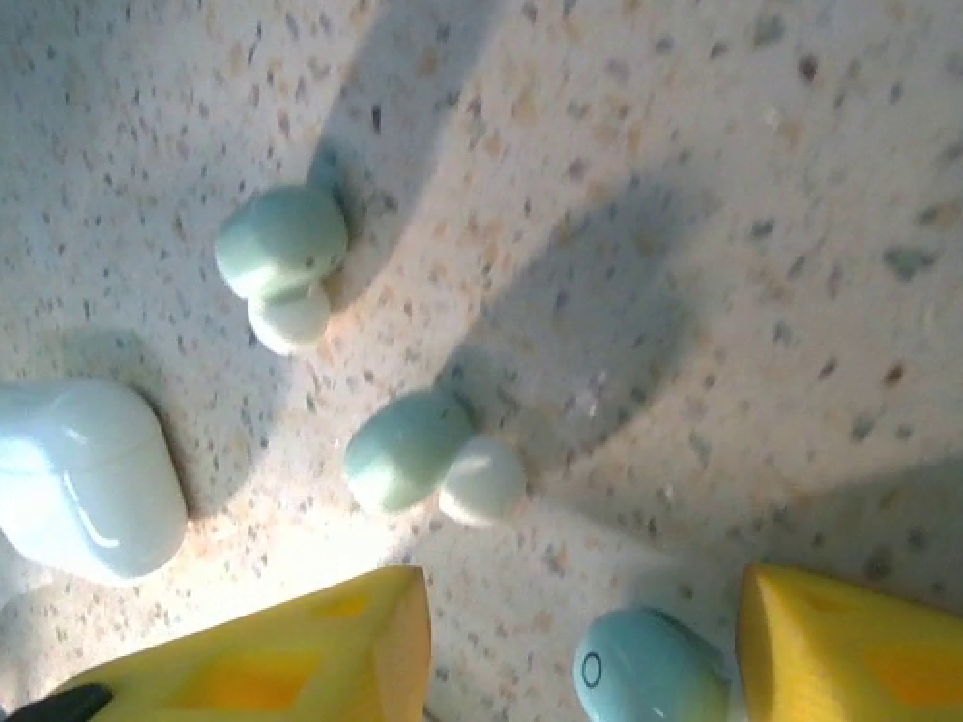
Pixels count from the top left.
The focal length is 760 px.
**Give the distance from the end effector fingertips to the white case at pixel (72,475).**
0.113 m

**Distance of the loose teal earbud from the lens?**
0.091 m

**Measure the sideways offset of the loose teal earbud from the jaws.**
0.008 m right

